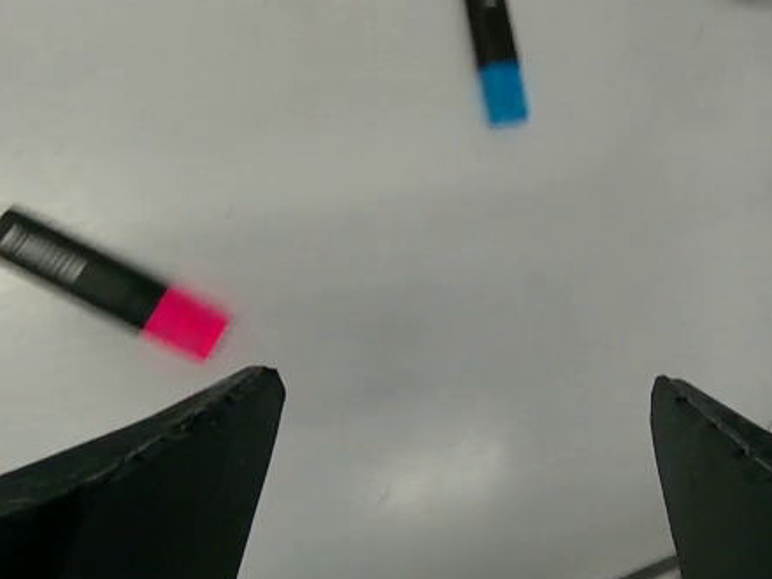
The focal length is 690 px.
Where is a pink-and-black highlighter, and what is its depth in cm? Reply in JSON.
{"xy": [164, 311], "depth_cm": 32.2}
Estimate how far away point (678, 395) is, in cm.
12.8
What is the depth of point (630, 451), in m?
0.478
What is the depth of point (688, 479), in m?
0.121
